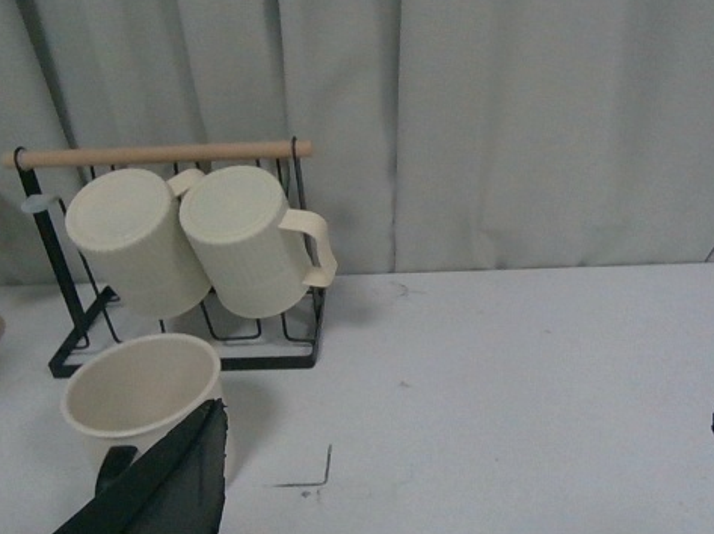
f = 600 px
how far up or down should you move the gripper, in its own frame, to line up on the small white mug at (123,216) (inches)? Move 4.2 in down.
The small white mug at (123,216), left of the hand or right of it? left
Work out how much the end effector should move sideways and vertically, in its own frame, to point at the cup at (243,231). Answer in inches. Move the gripper 4.4 in left and 4.4 in down.
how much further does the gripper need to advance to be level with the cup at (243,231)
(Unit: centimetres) About 28.8 cm along the axis.
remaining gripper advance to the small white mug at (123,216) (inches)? Approximately 11.7 in.
